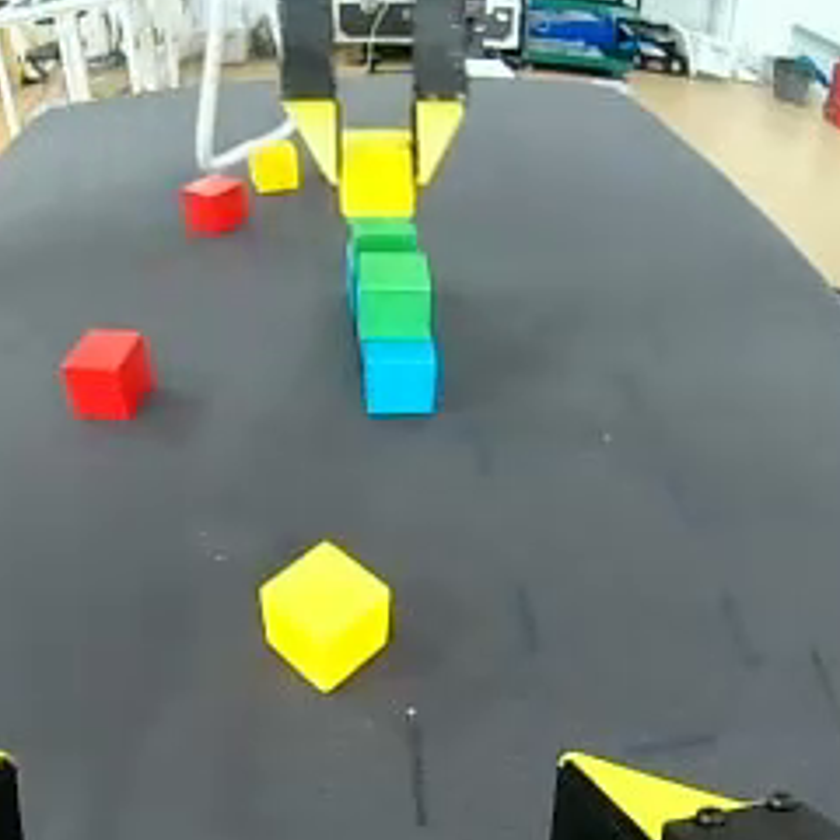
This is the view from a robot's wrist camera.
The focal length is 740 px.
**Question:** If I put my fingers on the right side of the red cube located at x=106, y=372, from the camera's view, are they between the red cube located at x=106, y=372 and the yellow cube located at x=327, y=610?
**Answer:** Yes

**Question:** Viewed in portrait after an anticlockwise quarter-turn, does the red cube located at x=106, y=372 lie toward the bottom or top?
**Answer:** Bottom

